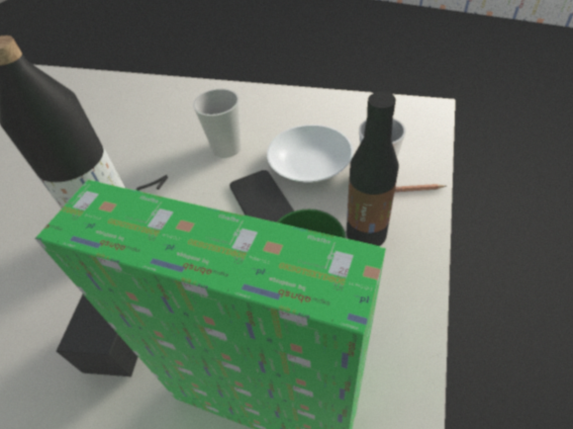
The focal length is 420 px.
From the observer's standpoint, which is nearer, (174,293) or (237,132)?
(174,293)

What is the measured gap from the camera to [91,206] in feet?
0.87

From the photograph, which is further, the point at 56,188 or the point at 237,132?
the point at 237,132

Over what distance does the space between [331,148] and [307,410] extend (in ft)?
1.64

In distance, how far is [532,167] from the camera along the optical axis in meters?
1.62

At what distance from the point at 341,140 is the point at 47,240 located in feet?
1.82

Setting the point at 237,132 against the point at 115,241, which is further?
the point at 237,132

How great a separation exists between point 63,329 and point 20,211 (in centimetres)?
27.1

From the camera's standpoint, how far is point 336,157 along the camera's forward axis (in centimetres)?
72.7

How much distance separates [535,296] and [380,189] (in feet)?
3.37

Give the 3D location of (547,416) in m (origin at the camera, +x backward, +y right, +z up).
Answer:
(-1.048, 0.657, -0.509)

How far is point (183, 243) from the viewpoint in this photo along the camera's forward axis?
0.24m

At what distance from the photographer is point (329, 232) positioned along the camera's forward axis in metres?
0.54

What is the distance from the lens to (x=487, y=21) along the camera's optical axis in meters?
2.39

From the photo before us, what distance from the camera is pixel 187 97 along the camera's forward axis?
0.90 m

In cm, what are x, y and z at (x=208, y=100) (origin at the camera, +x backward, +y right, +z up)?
(-73.2, -13.6, 19.9)

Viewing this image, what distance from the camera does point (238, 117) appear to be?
71.1 centimetres
